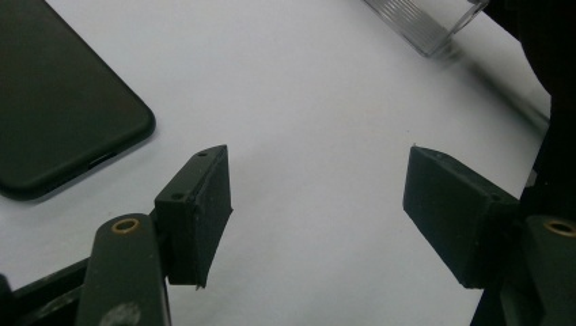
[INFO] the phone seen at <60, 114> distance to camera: 15.3 centimetres
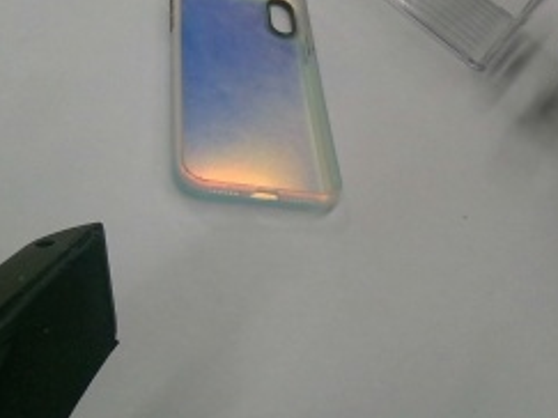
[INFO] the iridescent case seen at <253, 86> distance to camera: 25.2 centimetres
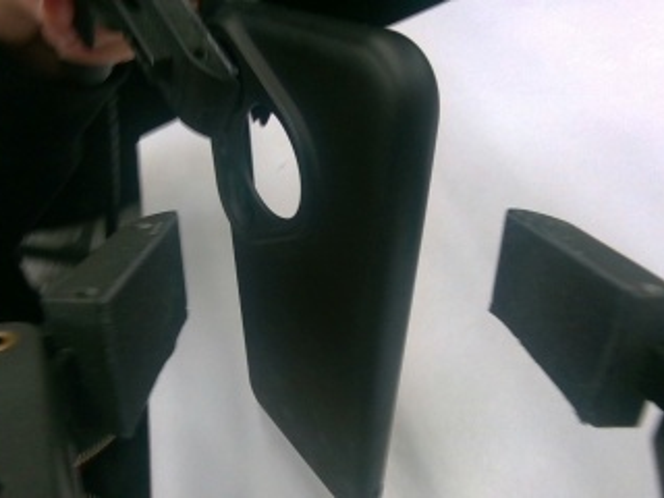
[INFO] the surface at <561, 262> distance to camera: 8.4 centimetres
